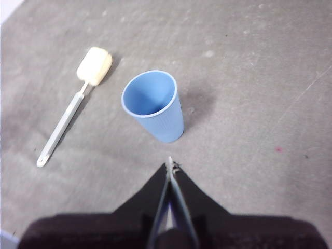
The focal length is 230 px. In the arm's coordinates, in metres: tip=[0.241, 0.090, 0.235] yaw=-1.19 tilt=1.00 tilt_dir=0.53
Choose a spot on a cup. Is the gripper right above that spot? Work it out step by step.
Cup: pixel (154, 104)
Going straight down, the gripper lands at: (207, 238)
Gap right in the picture ≈ -0.064 m
Gap up in the picture ≈ 0.194 m
Picture right, in the arm's axes = (cos(yaw), sin(yaw)) = (cos(-1.19), sin(-1.19)) = (0.372, -0.928)
Picture up, in the arm's axes = (-sin(yaw), cos(yaw)) = (0.928, 0.372)
Move = gap right × picture right + gap up × picture up = -0.064 × (0.372, -0.928) + 0.194 × (0.928, 0.372) = (0.156, 0.132) m
New position = tip + move = (0.241, 0.090) + (0.156, 0.132) = (0.397, 0.222) m
Distance to move = √(0.156² + 0.132²) = 0.204 m
Lined up (within 0.02 m)? 0.204 ≥ 0.02, so no
